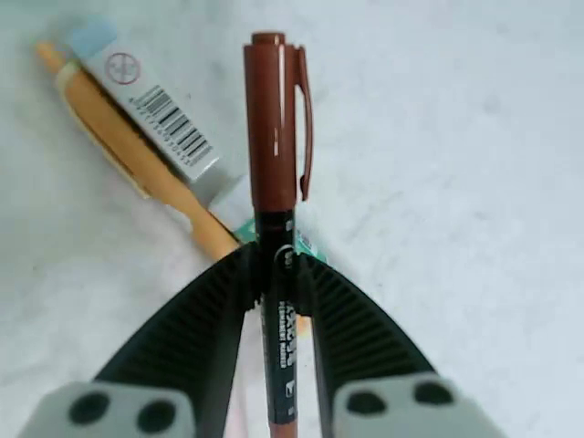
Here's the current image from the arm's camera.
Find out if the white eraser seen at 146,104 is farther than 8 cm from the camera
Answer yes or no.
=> Yes.
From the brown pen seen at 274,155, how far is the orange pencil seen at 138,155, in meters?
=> In the real scene, the brown pen seen at 274,155 and the orange pencil seen at 138,155 are separated by 0.068 m, point to point.
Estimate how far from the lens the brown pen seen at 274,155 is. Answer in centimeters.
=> Along the camera's viewing axis, the brown pen seen at 274,155 is 11.3 cm out.
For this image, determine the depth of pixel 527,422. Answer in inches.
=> Along the camera's viewing axis, pixel 527,422 is 8.8 in out.
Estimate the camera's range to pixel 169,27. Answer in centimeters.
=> Pixel 169,27 lies at roughly 15.9 cm from the camera.
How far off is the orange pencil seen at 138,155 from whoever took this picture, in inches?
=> Seen from the camera, the orange pencil seen at 138,155 lies at a depth of 6.1 in.
